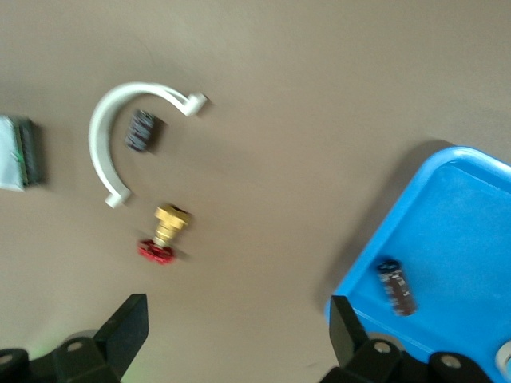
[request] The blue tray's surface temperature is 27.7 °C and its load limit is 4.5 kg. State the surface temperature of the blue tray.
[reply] 27.7 °C
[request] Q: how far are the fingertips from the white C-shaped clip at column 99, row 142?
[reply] 34.0 cm.
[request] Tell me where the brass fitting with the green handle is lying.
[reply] The brass fitting's handle is red, not green, and it lies on the surface below the white curved piece.
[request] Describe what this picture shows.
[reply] Black gripper fingers are at the bottom of a view of a plain greyish-beige surface with a white curved piece, a small dark block, a brass fitting with a red handle, a partly visible pale object at the left, and a blue tray with a dark item in it.
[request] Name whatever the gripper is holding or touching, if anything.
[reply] Nothing
